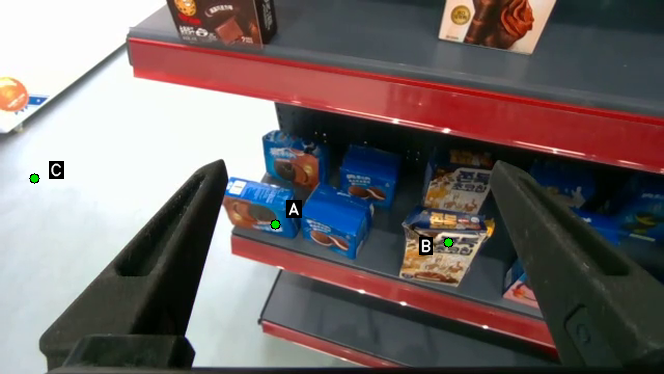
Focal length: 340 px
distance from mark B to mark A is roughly 312 millimeters
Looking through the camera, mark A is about 637 millimeters away.
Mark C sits 1611 millimeters from the camera.
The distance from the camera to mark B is 502 millimeters.
